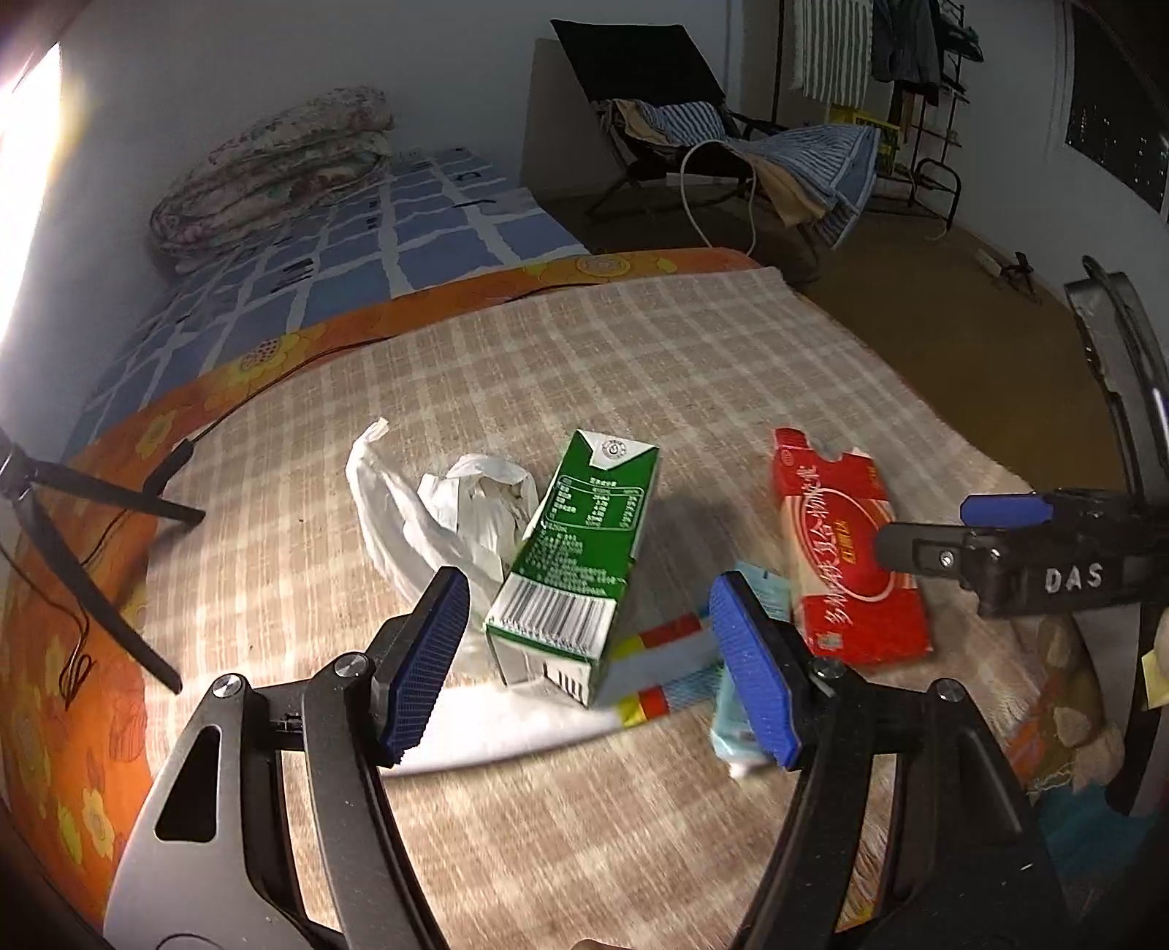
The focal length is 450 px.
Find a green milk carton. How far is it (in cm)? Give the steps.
Position in the image: (576, 557)
Opposite edges: (520, 546), (629, 578)
Apparent span = √((629 − 520)² + (578 − 546)²) = 114 px
Actual span ≈ 4.3 cm
Distance = focal length × actual span ÷ apparent span = 450 × 4.3 ÷ 114 = 17.0 cm
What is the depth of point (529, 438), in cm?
29.5
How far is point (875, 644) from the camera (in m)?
0.17
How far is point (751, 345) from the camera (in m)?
0.37
